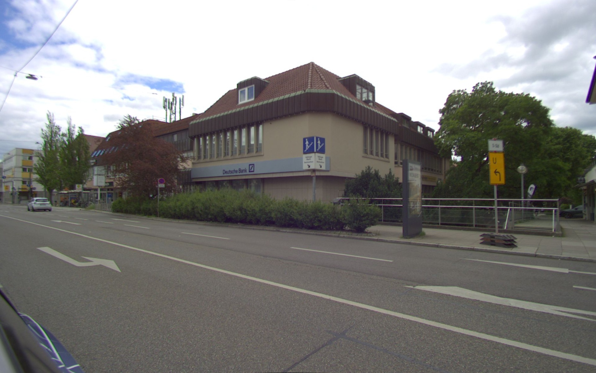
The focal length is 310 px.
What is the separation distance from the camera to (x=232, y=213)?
15.6m

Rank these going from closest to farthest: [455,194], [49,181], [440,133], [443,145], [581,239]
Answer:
[581,239], [455,194], [443,145], [440,133], [49,181]

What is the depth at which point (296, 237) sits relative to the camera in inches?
446

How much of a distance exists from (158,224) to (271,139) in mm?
9616

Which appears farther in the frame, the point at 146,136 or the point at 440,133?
the point at 440,133

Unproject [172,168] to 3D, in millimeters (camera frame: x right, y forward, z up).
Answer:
(-9840, 25253, 1363)

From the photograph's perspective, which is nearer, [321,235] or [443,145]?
[321,235]

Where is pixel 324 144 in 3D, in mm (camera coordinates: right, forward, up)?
(1426, 14285, 1856)

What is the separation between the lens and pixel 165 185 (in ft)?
77.7

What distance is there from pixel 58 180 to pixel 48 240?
57323 mm

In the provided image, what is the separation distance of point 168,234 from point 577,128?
57570mm

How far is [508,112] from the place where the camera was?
30.7m

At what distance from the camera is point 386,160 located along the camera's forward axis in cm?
2683

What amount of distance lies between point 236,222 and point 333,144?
27.7ft

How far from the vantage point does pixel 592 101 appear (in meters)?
18.8

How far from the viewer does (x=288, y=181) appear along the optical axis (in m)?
22.6

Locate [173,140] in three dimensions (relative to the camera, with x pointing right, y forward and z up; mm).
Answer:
(-17116, 44047, 6271)

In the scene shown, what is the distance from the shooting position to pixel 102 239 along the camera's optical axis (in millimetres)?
10333

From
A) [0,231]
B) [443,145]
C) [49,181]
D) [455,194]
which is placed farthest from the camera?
[49,181]

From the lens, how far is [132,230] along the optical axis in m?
13.9

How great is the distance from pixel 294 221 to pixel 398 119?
78.4 feet

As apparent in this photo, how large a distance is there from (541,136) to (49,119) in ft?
264

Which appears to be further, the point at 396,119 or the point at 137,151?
the point at 396,119
